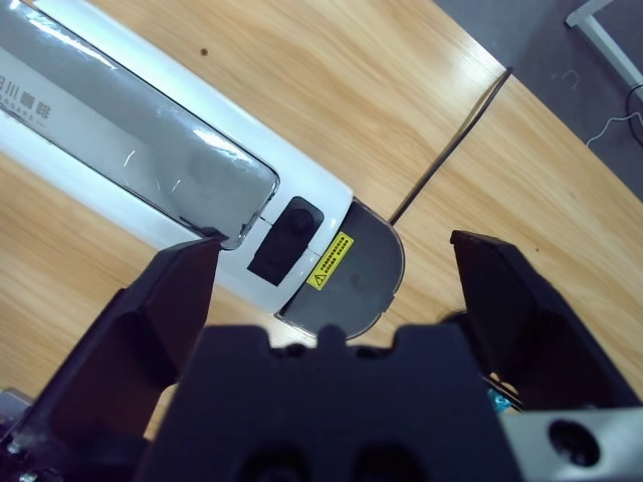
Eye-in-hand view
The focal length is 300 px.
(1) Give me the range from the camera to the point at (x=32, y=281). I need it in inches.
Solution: The point at (x=32, y=281) sits about 13.0 in away.
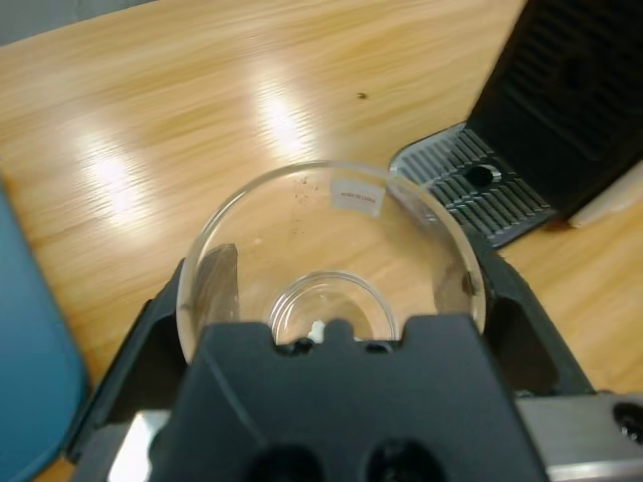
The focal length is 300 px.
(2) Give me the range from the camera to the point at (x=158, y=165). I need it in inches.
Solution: The point at (x=158, y=165) sits about 8.1 in away.
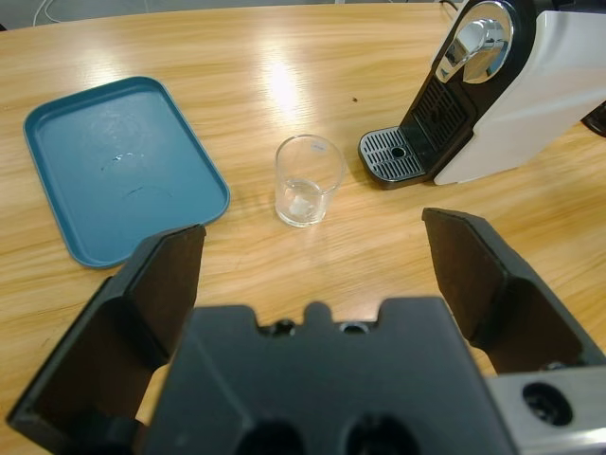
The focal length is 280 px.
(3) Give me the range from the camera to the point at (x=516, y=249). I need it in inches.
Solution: The point at (x=516, y=249) sits about 15.0 in away.
